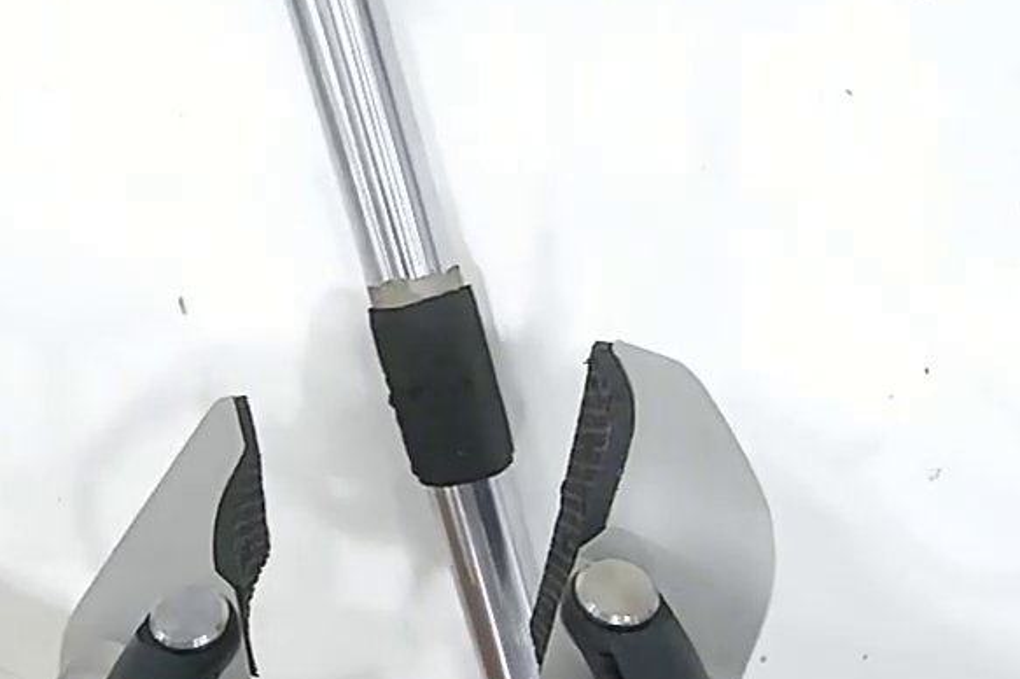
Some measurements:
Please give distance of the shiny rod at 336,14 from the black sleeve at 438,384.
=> 0.061 meters
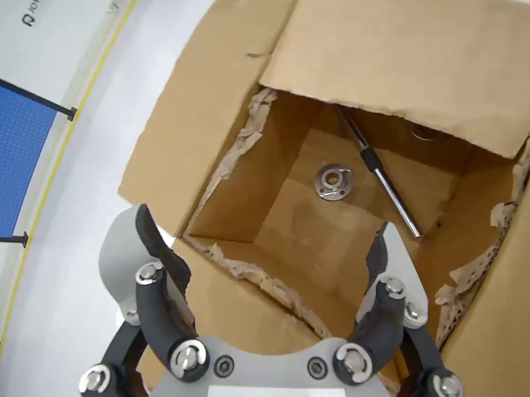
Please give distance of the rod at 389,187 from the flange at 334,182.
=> 0.076 meters
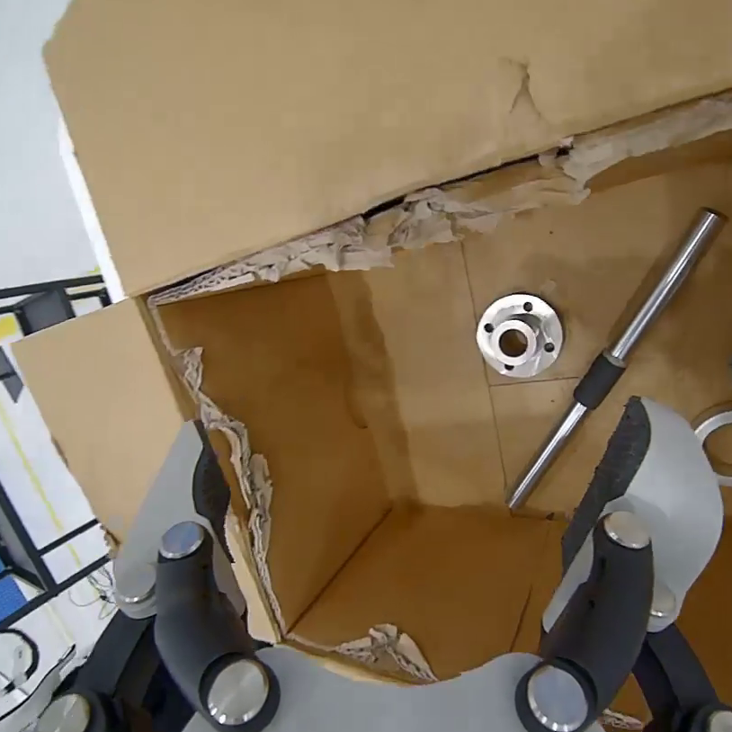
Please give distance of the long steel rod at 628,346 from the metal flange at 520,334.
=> 0.068 meters
